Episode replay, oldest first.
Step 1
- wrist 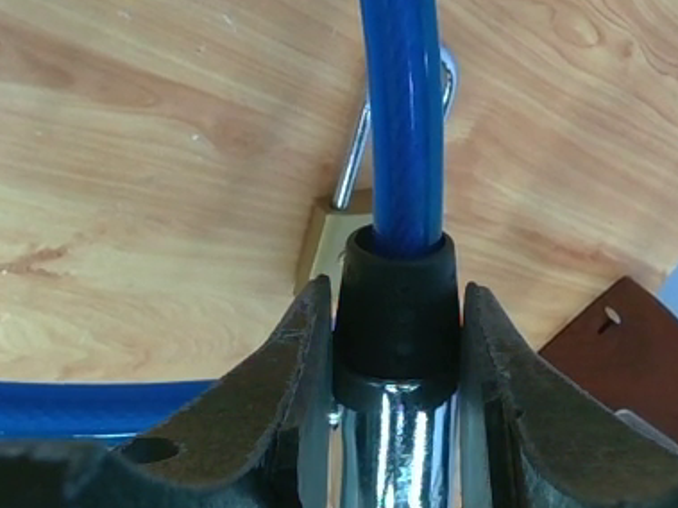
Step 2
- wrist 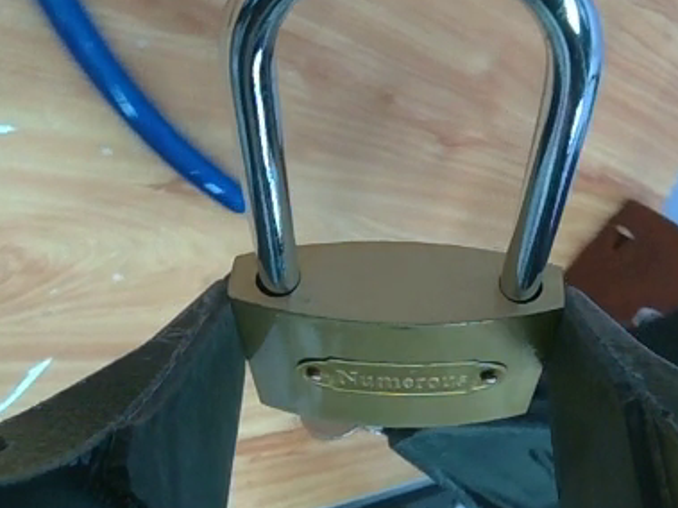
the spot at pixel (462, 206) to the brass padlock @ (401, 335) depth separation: 32.8 cm
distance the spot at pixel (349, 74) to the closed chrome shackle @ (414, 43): 4.0 cm
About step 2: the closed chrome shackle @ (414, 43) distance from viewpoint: 35.9 cm
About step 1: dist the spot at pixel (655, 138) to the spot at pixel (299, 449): 43.0 cm
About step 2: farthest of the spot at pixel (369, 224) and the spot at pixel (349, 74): the spot at pixel (369, 224)
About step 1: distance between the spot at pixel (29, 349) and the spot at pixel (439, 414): 17.5 cm
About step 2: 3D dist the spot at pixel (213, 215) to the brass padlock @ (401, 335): 21.6 cm
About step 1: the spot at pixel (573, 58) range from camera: 35.5 cm
